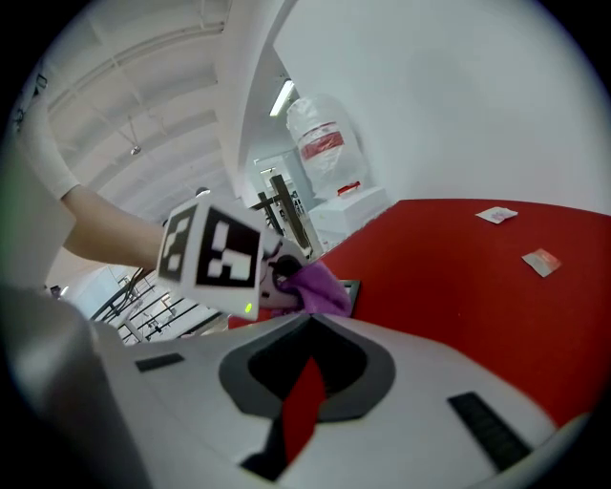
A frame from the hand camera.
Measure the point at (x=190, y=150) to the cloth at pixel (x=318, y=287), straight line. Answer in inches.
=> 212.1 in
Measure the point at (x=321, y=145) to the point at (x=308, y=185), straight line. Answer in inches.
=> 191.8 in
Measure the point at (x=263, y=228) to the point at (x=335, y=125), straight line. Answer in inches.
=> 22.7 in
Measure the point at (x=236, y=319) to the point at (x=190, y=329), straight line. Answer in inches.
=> 86.0 in
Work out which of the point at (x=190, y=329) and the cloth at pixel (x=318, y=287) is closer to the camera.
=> the cloth at pixel (x=318, y=287)
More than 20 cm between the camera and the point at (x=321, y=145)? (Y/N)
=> Y
